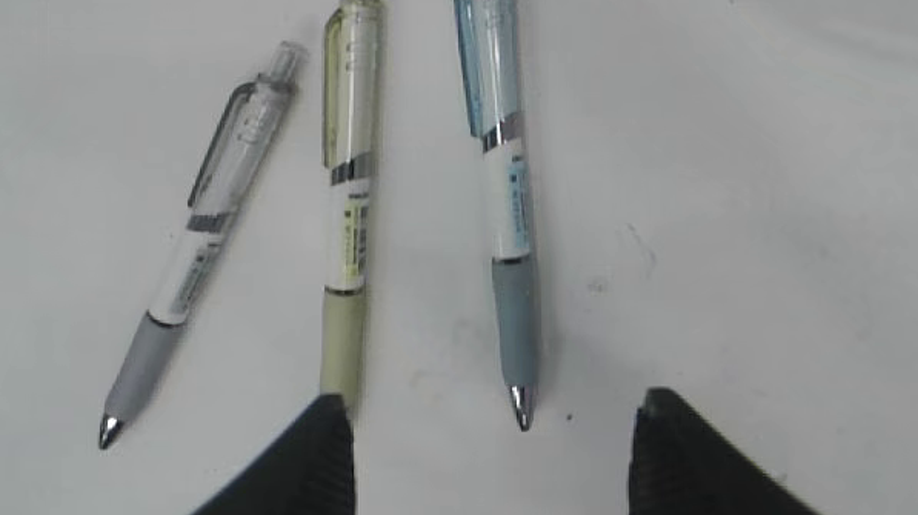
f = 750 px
I want to touch the grey pen at 257,103. How should I move, in my own frame (mm)?
In gripper coordinates, the offset from the fingertips to the grey pen at 257,103 is 64 mm left, 23 mm up and 120 mm forward.

